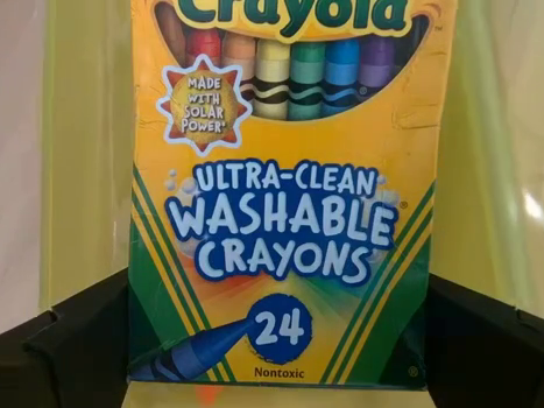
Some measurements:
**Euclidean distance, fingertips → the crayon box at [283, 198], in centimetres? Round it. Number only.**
3

